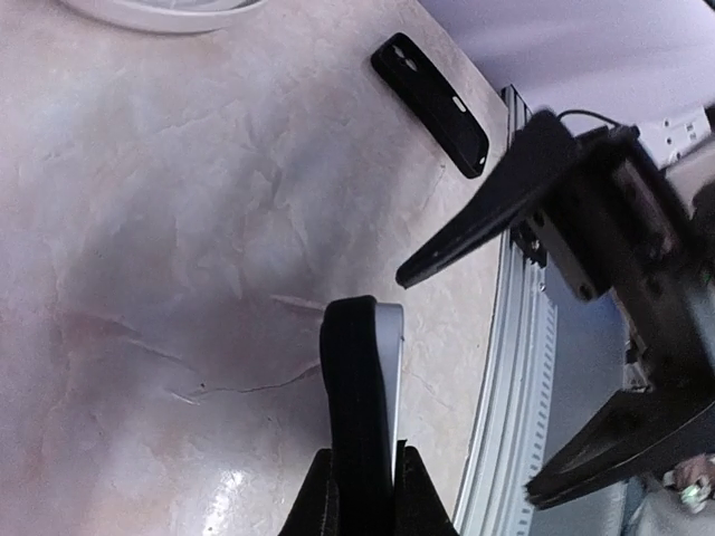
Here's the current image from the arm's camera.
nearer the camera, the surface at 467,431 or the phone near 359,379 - the phone near 359,379
